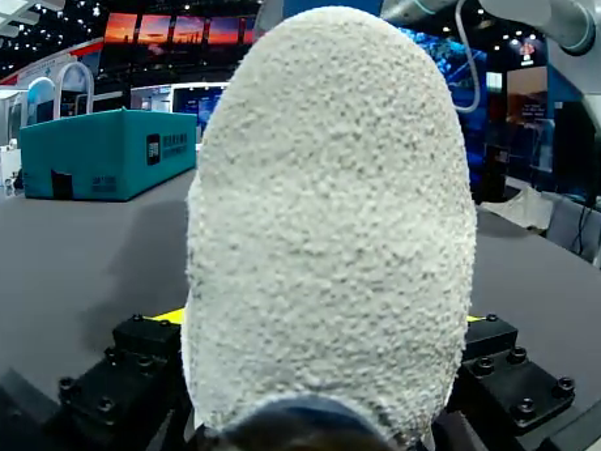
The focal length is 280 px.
So how far away from us is pixel (171,150) in this picture?
[A] 750mm [B] 528mm [C] 371mm

[B] 528mm

i need the depth for pixel (128,233)
[A] 105mm [B] 265mm [C] 167mm

[B] 265mm

For this image, determine the depth of pixel (143,232).
[A] 36mm [B] 272mm [C] 139mm [D] 71mm

[B] 272mm

